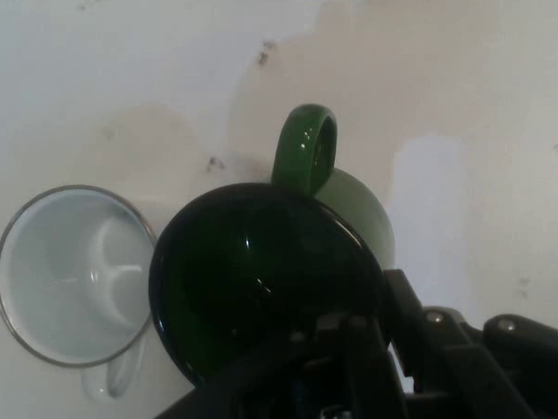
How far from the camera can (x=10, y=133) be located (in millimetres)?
360

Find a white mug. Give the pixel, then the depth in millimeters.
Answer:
(74, 277), 338 millimeters

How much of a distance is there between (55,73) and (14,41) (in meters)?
0.036

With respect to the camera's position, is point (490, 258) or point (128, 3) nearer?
point (490, 258)

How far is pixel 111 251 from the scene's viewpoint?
0.344 metres

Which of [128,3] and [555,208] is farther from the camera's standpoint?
[128,3]

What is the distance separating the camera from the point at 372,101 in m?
0.319

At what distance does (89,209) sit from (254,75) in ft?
0.406

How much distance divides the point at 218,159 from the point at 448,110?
134mm

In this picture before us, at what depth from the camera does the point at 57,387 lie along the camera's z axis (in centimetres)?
35.1

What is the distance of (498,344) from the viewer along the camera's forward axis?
0.140m

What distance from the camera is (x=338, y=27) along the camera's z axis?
1.063 ft

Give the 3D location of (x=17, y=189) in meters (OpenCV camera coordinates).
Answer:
(-0.166, -0.013, 0.359)

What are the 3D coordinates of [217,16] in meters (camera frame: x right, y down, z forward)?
(-0.037, -0.115, 0.337)

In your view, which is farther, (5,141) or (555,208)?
(5,141)

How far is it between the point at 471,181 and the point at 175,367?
202mm

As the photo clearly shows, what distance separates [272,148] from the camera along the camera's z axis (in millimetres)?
329

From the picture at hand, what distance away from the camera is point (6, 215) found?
1.180 feet
